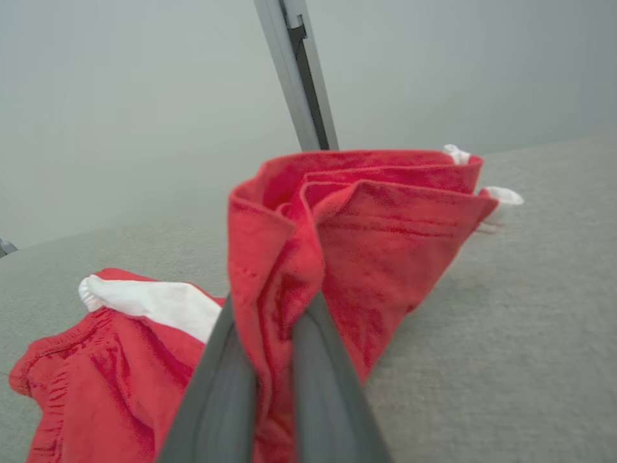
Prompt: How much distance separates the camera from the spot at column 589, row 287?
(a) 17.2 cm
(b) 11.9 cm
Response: (a) 17.2 cm

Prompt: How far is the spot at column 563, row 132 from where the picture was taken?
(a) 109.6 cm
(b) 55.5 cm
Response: (b) 55.5 cm

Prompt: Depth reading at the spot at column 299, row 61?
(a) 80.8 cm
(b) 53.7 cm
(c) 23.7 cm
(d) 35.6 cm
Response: (b) 53.7 cm

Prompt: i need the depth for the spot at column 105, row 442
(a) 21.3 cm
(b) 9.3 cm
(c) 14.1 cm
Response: (c) 14.1 cm

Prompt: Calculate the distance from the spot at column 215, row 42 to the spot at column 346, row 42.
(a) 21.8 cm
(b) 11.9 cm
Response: (a) 21.8 cm

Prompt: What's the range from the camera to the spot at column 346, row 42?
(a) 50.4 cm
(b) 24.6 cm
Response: (a) 50.4 cm

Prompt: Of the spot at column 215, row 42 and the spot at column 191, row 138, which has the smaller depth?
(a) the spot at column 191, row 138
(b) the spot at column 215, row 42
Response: (b) the spot at column 215, row 42

